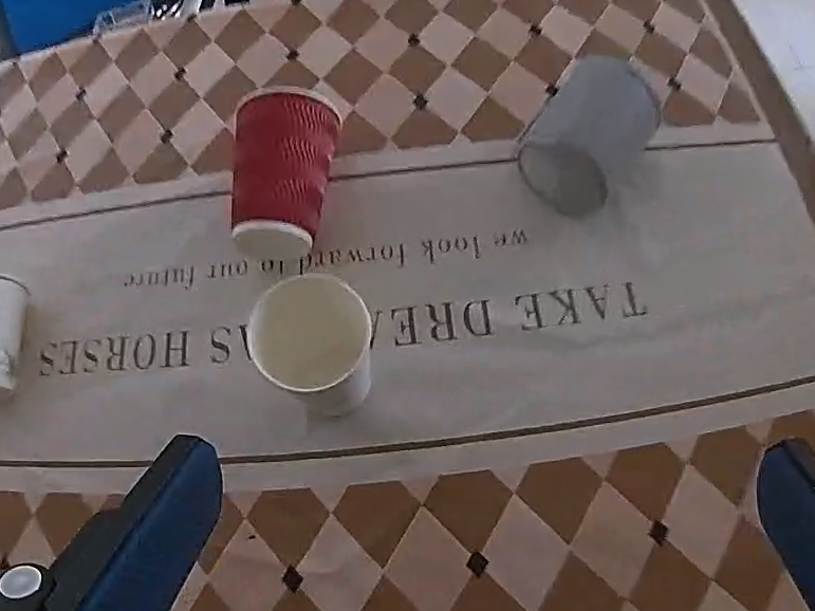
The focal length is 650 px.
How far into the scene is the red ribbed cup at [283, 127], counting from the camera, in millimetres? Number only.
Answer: 459
